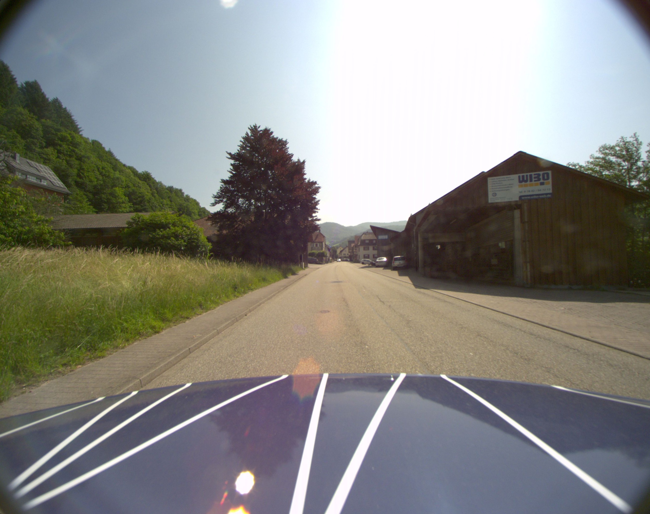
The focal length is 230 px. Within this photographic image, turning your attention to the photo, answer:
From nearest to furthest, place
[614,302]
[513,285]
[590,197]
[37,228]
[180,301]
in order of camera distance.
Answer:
1. [180,301]
2. [614,302]
3. [37,228]
4. [590,197]
5. [513,285]

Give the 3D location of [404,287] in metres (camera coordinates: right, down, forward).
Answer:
(4.27, 1.53, 12.53)

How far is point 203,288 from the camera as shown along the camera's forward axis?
7.23 m

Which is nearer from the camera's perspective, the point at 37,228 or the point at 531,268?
the point at 37,228

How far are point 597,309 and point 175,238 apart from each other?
27.9 metres

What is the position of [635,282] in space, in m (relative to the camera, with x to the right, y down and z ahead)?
(18.02, 1.33, 13.28)

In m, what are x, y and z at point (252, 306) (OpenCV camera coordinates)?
(-2.52, 1.61, 7.82)

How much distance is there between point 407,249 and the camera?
30449 millimetres

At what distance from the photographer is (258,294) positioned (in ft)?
33.8

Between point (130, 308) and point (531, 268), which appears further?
point (531, 268)

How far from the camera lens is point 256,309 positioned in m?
7.57

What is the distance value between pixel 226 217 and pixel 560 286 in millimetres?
23742

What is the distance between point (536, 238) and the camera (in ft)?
42.1

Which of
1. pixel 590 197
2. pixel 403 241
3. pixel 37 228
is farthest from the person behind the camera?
pixel 403 241

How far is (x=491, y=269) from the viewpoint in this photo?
68.6ft

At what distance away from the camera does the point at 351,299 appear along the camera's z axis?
908cm

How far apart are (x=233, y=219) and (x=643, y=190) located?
88.1ft

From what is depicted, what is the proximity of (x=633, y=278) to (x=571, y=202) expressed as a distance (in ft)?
17.2

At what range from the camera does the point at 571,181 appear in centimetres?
1243

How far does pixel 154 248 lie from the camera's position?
22087 millimetres

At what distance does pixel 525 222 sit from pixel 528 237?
85cm

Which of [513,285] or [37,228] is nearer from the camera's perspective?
[37,228]

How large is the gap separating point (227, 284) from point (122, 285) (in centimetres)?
333
